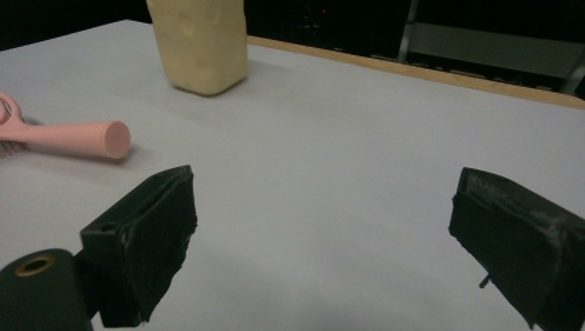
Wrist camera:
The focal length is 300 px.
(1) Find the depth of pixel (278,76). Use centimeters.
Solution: About 40.3 centimetres.
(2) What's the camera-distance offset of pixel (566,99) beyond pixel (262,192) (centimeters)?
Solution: About 16.8 centimetres.
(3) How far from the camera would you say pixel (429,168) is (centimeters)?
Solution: About 25.4 centimetres.
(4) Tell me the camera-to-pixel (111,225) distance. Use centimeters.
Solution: About 6.0 centimetres.
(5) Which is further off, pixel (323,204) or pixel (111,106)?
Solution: Pixel (111,106).
